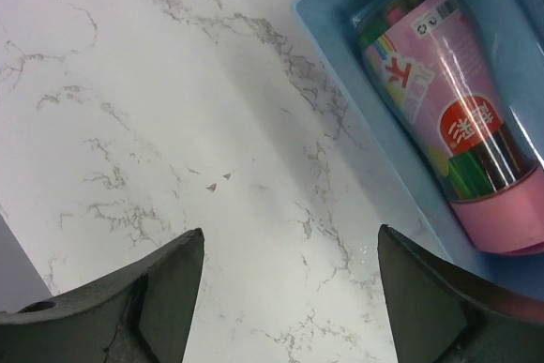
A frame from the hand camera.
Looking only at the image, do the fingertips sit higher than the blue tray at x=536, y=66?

no

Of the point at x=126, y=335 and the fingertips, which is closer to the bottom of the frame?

the point at x=126, y=335

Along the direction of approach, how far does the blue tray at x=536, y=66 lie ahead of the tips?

8.4 cm

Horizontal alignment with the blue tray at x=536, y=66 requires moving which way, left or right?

right

